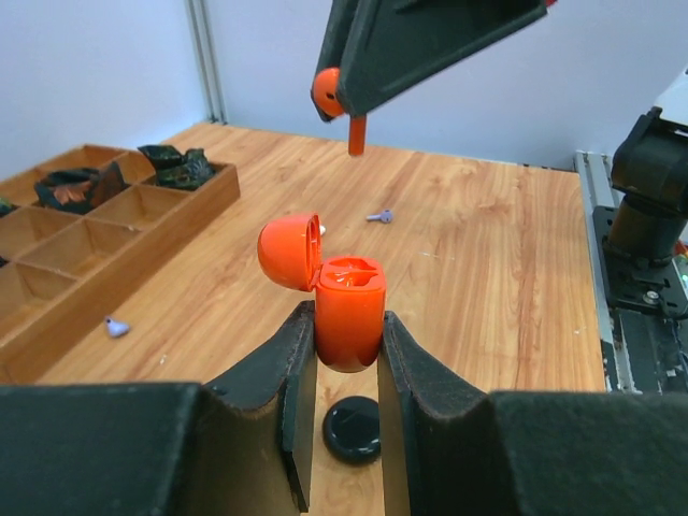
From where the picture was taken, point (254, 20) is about 78.7 cm away.
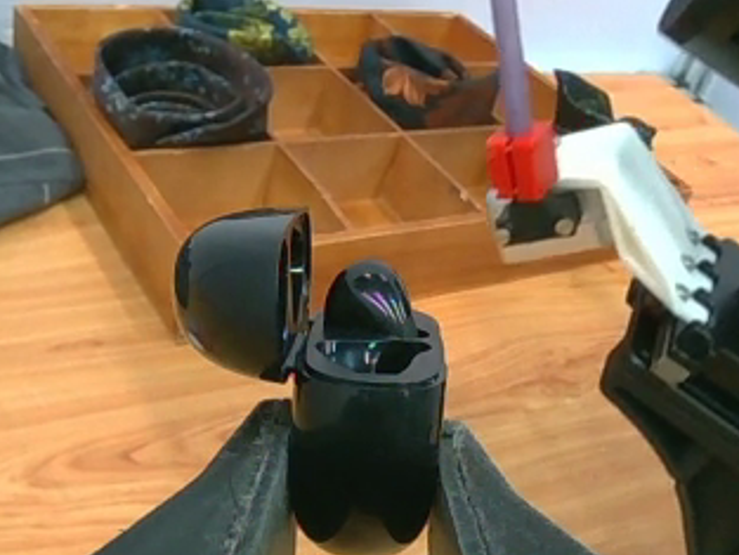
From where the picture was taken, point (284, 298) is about 11.7 cm away.
